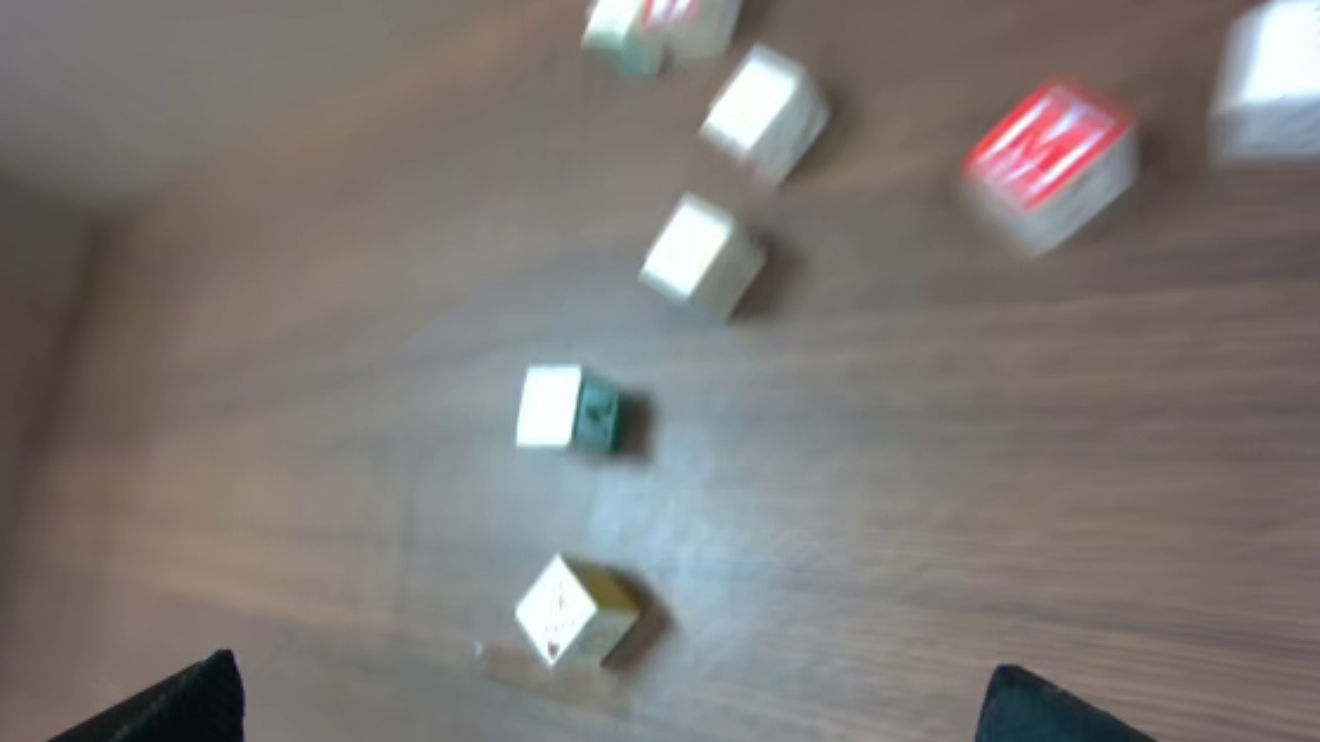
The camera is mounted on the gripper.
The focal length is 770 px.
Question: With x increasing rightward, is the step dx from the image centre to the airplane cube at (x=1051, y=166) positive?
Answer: yes

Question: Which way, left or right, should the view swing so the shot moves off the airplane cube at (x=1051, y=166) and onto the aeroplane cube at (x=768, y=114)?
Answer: left

